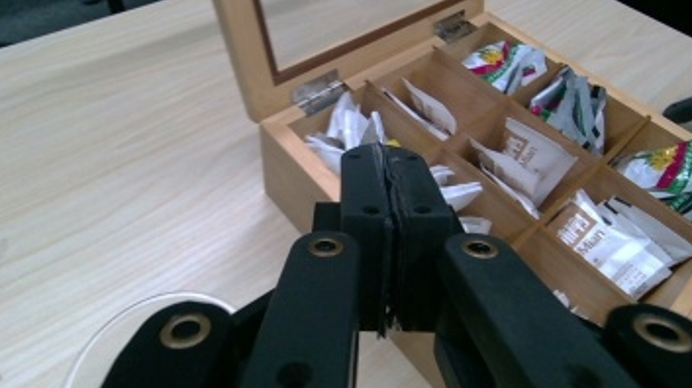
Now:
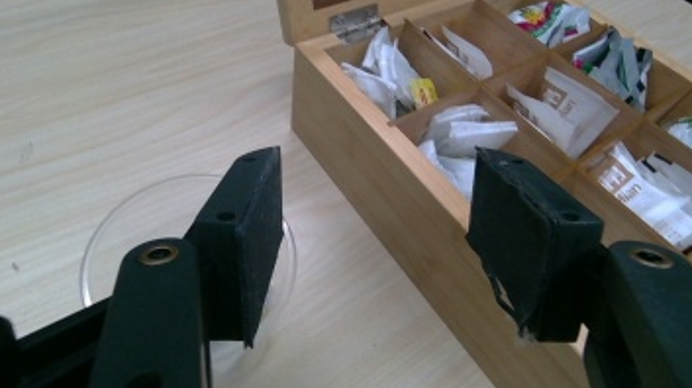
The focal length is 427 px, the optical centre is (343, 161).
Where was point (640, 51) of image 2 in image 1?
[594, 89]
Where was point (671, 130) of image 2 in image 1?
[629, 167]
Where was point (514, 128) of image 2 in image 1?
[478, 188]
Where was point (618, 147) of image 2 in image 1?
[579, 194]
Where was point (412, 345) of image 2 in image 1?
out of view
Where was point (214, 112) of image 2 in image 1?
[188, 183]
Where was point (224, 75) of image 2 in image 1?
[195, 141]
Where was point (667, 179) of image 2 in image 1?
[628, 220]
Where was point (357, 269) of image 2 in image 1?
hidden
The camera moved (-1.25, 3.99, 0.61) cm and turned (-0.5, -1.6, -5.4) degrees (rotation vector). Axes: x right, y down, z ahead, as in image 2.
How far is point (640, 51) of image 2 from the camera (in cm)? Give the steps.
Same point in image 1: (594, 89)
Lens distortion: small
Without the rotation = (594, 89) rotated by (0.5, 1.6, 5.4) degrees = (617, 109)
Parallax in y = 109 - 51 = 58 px
Pixels from centre = 109 - 161 = -52 px
Depth = (focal length * move down - pixels from centre * move ahead) / parallax = (427 * 3.99 - (-52) * 0.61) / 58 = (1703.73 - (-31.72)) / 58 = 1735.45 / 58 = 29.9 cm
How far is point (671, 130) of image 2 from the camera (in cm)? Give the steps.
Same point in image 1: (629, 167)
Lens distortion: small
Without the rotation = (629, 167) rotated by (0.5, 1.6, 5.4) degrees = (645, 191)
Parallax in y = 191 - 130 = 61 px
Pixels from centre = 191 - 161 = 30 px
Depth = (focal length * move down - pixels from centre * move ahead) / parallax = (427 * 3.99 - 30 * 0.61) / 61 = (1703.73 - 18.3) / 61 = 1685.43 / 61 = 27.6 cm
